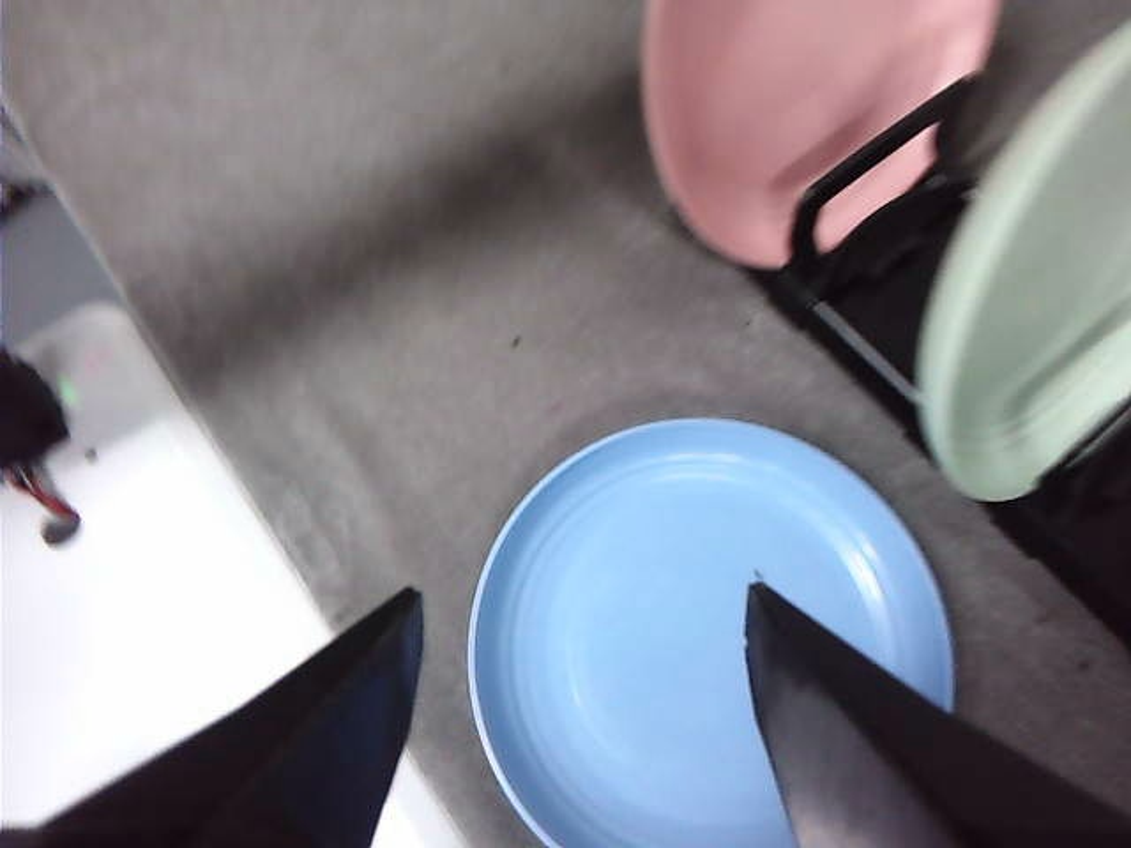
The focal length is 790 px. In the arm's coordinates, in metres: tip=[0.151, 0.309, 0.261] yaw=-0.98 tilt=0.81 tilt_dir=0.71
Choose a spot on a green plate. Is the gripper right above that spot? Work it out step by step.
Green plate: pixel (1027, 327)
Going straight down, the gripper lands at: (644, 724)
Offset right in the picture ≈ 0.160 m
Offset up in the picture ≈ 0.147 m
Picture right, in the arm's axes = (cos(yaw), sin(yaw)) = (cos(-0.98), sin(-0.98)) = (0.557, -0.830)
Picture up, in the arm's axes = (-sin(yaw), cos(yaw)) = (0.830, 0.557)
Move = offset right * picture right + offset up * picture up = 0.160 * (0.557, -0.830) + 0.147 * (0.830, 0.557) = (0.211, -0.051) m
Target = tip + move = (0.151, 0.309) + (0.211, -0.051) = (0.362, 0.258) m
Length of the move = sqrt(0.211^2 + (-0.051)^2) = 0.217 m
Lined up (within 0.02 m)? 0.217 >= 0.02, so no
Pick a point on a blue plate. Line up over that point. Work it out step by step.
Blue plate: pixel (610, 693)
Going straight down, the gripper lands at: (644, 724)
Offset right in the picture ≈ -0.015 m
Offset up in the picture ≈ 0.012 m
Picture right, in the arm's axes = (cos(yaw), sin(yaw)) = (cos(-0.98), sin(-0.98)) = (0.557, -0.830)
Picture up, in the arm's axes = (-sin(yaw), cos(yaw)) = (0.830, 0.557)
Move = offset right * picture right + offset up * picture up = -0.015 * (0.557, -0.830) + 0.012 * (0.830, 0.557) = (0.002, 0.019) m
Target = tip + move = (0.151, 0.309) + (0.002, 0.019) = (0.153, 0.328) m
Length of the move = sqrt(0.002^2 + 0.019^2) = 0.019 m
Lined up before the move (within 0.02 m)? 0.019 < 0.02, so yes
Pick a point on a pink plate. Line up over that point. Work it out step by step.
Pink plate: pixel (764, 89)
Going straight down, the gripper lands at: (644, 724)
Offset right in the picture ≈ 0.066 m
Offset up in the picture ≈ 0.280 m
Picture right, in the arm's axes = (cos(yaw), sin(yaw)) = (cos(-0.98), sin(-0.98)) = (0.557, -0.830)
Picture up, in the arm's axes = (-sin(yaw), cos(yaw)) = (0.830, 0.557)
Move = offset right * picture right + offset up * picture up = 0.066 * (0.557, -0.830) + 0.280 * (0.830, 0.557) = (0.269, 0.101) m
Target = tip + move = (0.151, 0.309) + (0.269, 0.101) = (0.420, 0.410) m
Length of the move = sqrt(0.269^2 + 0.101^2) = 0.287 m
Lined up before the move (within 0.02 m)? 0.287 >= 0.02, so no
